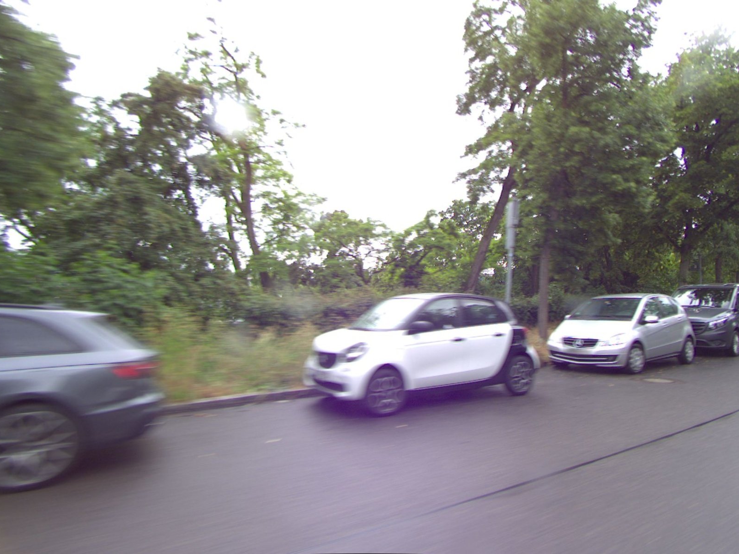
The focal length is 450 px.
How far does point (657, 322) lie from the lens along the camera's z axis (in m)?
9.73

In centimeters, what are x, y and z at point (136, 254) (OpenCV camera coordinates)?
(-652, -60, 1272)

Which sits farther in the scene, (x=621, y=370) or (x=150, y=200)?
(x=150, y=200)

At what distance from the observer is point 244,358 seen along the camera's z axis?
310 inches

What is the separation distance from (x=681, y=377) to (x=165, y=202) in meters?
12.6

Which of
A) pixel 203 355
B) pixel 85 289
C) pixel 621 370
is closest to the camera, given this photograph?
pixel 203 355

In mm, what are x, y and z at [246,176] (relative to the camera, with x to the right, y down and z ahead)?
(-4473, -3535, 16606)

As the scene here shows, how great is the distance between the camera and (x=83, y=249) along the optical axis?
1011cm

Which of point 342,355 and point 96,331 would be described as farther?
point 342,355

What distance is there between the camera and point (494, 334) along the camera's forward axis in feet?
22.4

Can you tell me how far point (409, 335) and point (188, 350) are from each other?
363 cm

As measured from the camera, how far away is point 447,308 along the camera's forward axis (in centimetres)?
655

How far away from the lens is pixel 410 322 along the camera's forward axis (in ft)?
19.9

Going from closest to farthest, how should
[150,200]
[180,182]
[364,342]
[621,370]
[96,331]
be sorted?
[96,331]
[364,342]
[621,370]
[150,200]
[180,182]

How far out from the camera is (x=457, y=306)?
669 cm

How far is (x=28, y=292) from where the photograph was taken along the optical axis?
29.2 ft

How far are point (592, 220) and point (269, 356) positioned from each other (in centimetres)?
1077

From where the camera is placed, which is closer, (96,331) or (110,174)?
(96,331)

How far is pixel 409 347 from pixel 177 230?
338 inches

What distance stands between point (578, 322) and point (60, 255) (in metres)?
11.8

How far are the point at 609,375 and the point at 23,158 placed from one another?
10106 millimetres

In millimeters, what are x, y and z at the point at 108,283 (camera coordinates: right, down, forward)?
(-5672, 130, 9903)

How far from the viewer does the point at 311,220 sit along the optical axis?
2032 cm
